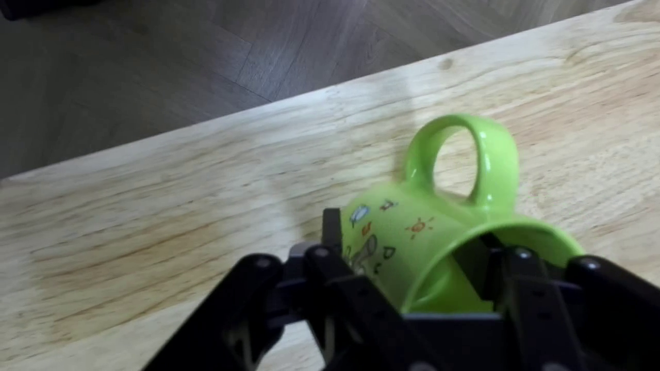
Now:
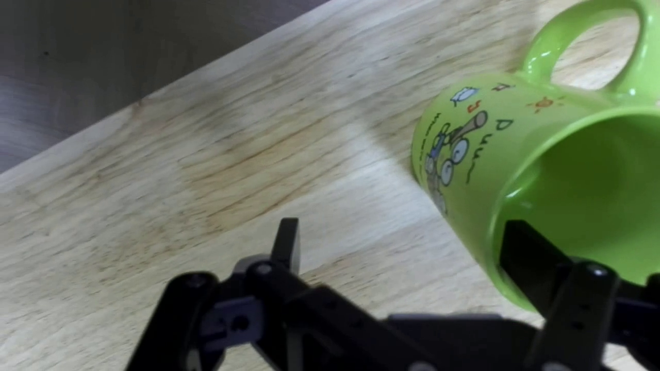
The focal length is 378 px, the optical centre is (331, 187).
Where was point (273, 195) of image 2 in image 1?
[142, 300]
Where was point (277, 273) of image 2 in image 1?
on the gripper
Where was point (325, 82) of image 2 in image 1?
[218, 188]
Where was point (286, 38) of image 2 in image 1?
[182, 141]
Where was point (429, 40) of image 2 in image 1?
[324, 163]
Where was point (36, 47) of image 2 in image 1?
out of view
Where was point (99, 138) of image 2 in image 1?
out of view
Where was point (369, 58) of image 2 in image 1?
[266, 171]
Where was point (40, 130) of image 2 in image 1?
out of view
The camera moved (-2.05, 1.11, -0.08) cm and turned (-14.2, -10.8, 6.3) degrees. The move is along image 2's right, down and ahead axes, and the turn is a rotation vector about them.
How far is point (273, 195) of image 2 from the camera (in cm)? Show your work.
Same point in image 1: (142, 300)
Lens distortion: small
Corrected for the turn = (142, 300) rotated by (14.2, 10.8, -6.3) degrees = (237, 213)
Disparity in x = 237 - 273 = -36 px
Pixels from centre = 237 - 331 = -94 px
Depth = (focal length * move right - pixels from centre * move ahead) / disparity = (378 * (-2.05) - (-94) * (-0.08)) / (-36) = (-774.9 - 7.52) / (-36) = -782.42 / (-36) = 21.7 cm
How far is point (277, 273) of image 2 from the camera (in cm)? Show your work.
Same point in image 1: it moves with the camera, so can't triangulate
Depth by eye ≈ 11.3 cm
